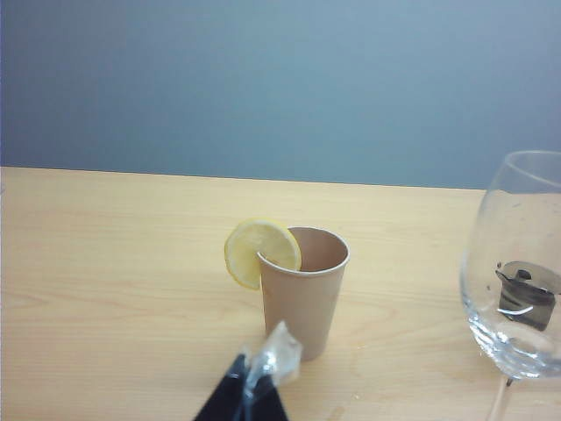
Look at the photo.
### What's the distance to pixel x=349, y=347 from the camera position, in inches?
13.7 inches

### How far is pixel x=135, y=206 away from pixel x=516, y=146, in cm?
67.1 centimetres

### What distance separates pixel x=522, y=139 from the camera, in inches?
28.7 inches

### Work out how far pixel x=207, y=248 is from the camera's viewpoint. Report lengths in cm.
49.4 centimetres

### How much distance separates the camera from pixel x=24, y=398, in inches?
11.3 inches

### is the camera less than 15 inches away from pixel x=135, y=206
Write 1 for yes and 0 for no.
0

